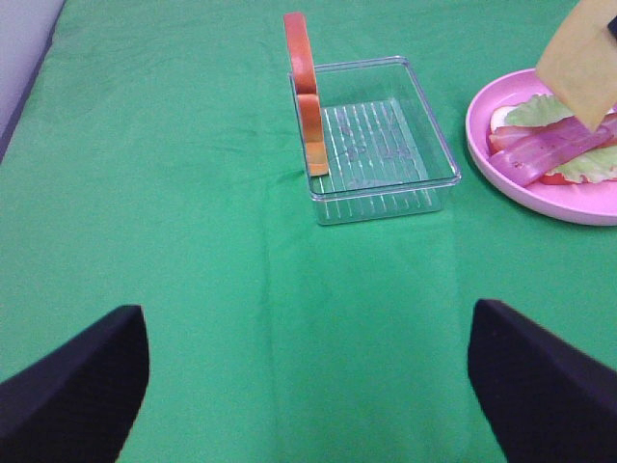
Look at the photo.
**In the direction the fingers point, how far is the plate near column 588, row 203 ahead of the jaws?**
309 millimetres

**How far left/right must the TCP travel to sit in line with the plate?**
263 millimetres to the right

